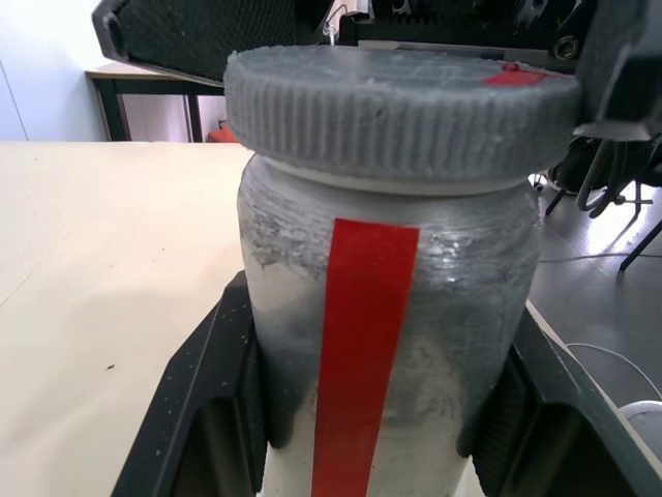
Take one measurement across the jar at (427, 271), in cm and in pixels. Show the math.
Real size ≈ 4.3 cm
Edge pixels: (246, 271), (533, 271)
Size in pixels = 533 − 246 = 287 px
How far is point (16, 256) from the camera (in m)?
0.298
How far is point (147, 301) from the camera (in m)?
0.257
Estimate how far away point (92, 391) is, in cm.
19.4
